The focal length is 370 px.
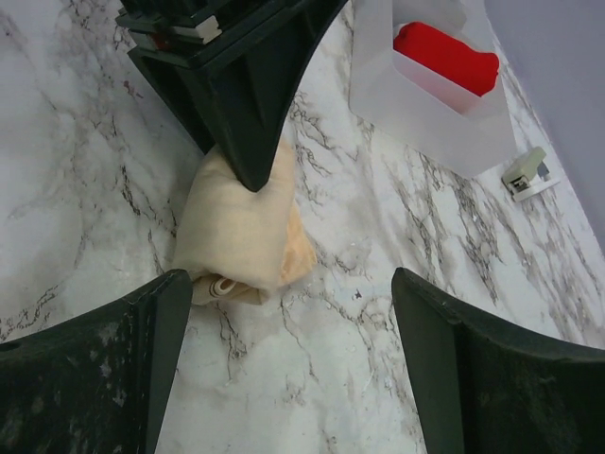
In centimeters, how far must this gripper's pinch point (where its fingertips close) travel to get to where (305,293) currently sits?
9.6

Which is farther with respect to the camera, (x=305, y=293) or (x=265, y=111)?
(x=305, y=293)

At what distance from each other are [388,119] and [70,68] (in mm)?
251

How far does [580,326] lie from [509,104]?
33.6cm

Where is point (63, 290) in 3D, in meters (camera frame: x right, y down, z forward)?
(-0.113, 0.028, 0.171)

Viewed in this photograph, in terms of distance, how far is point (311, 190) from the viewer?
0.912 ft

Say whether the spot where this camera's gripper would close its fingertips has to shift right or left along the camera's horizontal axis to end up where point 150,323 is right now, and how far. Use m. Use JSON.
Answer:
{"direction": "left", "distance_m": 0.040}

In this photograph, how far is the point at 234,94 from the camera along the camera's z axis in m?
0.17

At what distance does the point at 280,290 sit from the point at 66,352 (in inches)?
6.46

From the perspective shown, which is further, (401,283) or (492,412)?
(401,283)

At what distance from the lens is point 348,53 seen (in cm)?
37.4

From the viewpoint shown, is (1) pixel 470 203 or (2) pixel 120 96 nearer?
(2) pixel 120 96

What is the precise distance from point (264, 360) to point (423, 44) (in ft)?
1.09

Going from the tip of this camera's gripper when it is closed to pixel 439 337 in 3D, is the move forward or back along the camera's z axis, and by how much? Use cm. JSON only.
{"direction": "back", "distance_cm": 5.3}

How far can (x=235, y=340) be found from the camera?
206 mm

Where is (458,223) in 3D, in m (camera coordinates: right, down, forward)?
(0.152, -0.006, 0.368)

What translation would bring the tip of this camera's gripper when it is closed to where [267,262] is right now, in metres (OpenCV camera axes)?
(-0.013, -0.003, 0.034)

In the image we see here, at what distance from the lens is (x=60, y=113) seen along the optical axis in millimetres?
200

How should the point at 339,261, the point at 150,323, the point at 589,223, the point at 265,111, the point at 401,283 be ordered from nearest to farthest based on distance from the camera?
the point at 150,323 < the point at 401,283 < the point at 265,111 < the point at 339,261 < the point at 589,223

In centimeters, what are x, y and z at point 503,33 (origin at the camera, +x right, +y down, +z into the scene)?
(35.9, -35.6, 66.4)

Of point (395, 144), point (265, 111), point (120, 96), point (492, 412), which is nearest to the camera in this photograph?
point (492, 412)

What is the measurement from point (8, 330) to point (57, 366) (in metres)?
0.12

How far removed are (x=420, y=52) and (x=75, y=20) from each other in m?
0.29

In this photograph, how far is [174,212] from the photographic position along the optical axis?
0.21 m

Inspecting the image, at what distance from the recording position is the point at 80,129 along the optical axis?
0.20m

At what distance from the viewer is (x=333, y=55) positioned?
35.9 cm

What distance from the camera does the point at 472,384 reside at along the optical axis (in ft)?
0.25
